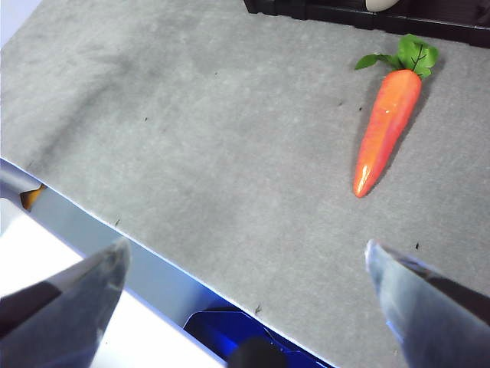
Query: how far sideways is the carrot located at x=387, y=130 from the tool tip
In centimetres, please. Tell me briefly.
Result: From here, 13.7 cm to the right.
Query: Suppose you drive the end effector forward by 10 cm. Would you still come up short of the carrot located at x=387, y=130?
Result: yes
